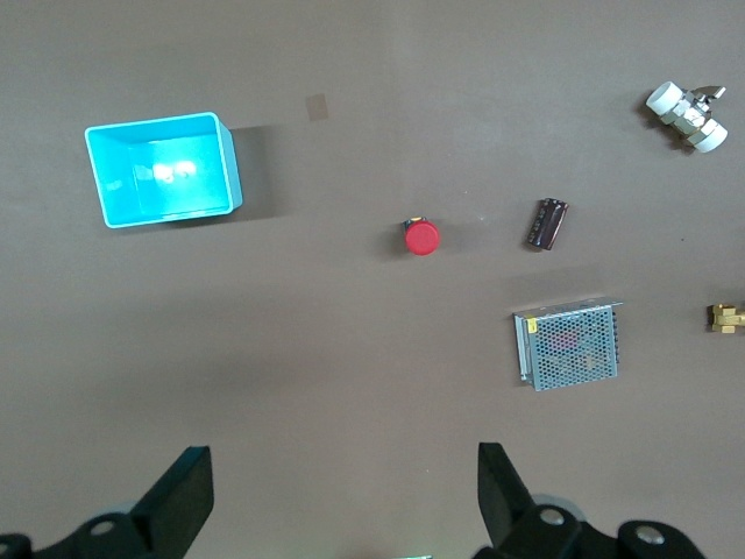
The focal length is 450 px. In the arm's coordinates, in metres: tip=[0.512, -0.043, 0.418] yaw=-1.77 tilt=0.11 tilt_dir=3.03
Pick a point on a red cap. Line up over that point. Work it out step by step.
Red cap: at (423, 235)
Spot straight below the gripper: (365, 268)
Error right in the image ≈ 0.066 m
Error up in the image ≈ 0.048 m
Image right, in the arm's axes = (cos(yaw), sin(yaw)) = (cos(-1.77), sin(-1.77)) = (-0.198, -0.980)
Image up, in the arm's axes = (-sin(yaw), cos(yaw)) = (0.980, -0.198)
Move = error right * image right + error up * image up = 0.066 * (-0.198, -0.980) + 0.048 * (0.980, -0.198) = (0.034, -0.074) m
Goal = tip + move = (0.512, -0.043) + (0.034, -0.074) = (0.546, -0.117) m
Length of the move = sqrt(0.034^2 + (-0.074)^2) = 0.081 m
Lined up before moving (within 0.02 m)? 0.081 >= 0.02, so no
